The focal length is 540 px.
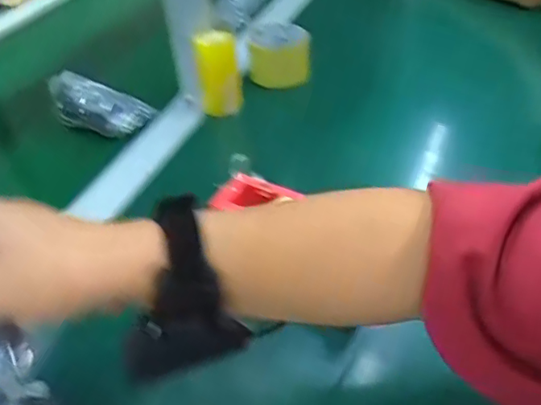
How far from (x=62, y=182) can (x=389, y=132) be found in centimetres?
72.8

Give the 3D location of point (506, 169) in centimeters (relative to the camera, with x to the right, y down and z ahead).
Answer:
(55.9, -7.7, 128.4)

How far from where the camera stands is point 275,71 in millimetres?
745

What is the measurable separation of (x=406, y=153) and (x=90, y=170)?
73.2 cm

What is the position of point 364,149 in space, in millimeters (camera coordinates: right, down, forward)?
(229, -130, 1322)

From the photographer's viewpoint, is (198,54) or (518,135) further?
(518,135)

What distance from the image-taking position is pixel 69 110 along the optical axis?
2.251 ft

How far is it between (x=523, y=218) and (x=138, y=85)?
722 mm

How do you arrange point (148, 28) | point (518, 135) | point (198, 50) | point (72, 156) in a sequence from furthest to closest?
point (518, 135)
point (72, 156)
point (148, 28)
point (198, 50)

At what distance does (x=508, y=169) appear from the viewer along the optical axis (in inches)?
50.21

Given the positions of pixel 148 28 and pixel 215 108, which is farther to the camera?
pixel 148 28

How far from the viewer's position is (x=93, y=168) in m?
1.02

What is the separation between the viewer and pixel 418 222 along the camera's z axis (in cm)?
30.8

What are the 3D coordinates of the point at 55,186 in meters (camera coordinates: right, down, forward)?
(-0.410, -0.032, 1.036)

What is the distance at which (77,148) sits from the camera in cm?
99.8

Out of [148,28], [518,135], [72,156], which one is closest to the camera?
[148,28]

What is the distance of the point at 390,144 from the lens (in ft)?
4.26

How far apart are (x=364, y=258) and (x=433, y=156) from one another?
107.2cm

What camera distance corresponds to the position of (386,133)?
1.28 m

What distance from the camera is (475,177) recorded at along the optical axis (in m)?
1.34

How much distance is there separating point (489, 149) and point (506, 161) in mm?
51

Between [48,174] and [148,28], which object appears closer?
[148,28]

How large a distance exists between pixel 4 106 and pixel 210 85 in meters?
0.48
